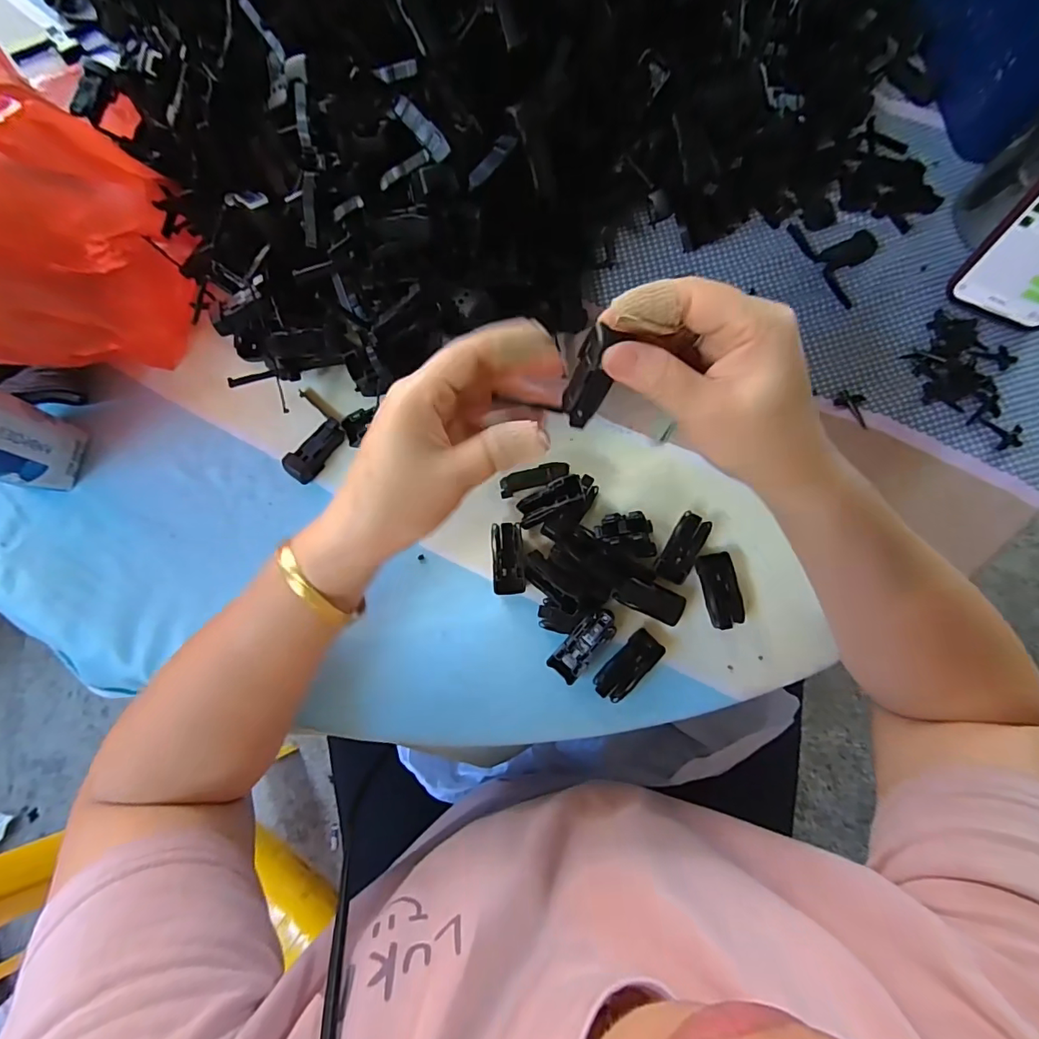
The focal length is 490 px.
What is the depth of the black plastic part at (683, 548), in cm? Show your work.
Opposite edges: (700, 516), (665, 580)
Physical span ≈ 4.8 cm
Apparent span = √((700 - 665)² + (580 - 516)²) = 73 px
Depth = focal length × physical span / apparent span = 490 × 4.8 / 73 = 32.2 cm
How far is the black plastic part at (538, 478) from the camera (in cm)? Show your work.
Opposite edges: (500, 489), (569, 466)
Physical span ≈ 4.8 cm
Apparent span = √((569 - 500)² + (489 - 466)²) = 73 px
Depth = focal length × physical span / apparent span = 490 × 4.8 / 73 = 32.2 cm
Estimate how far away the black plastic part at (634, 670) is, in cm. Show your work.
Opposite edges: (655, 638), (600, 696)
Physical span ≈ 4.9 cm
Apparent span = √((655 - 600)² + (696 - 638)²) = 80 px
Depth = focal length × physical span / apparent span = 490 × 4.9 / 80 = 30.0 cm
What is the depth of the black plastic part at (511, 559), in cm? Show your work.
Opposite edges: (507, 522), (510, 595)
Physical span ≈ 4.8 cm
Apparent span = √((510 - 507)² + (595 - 522)²) = 73 px
Depth = focal length × physical span / apparent span = 490 × 4.8 / 73 = 32.2 cm
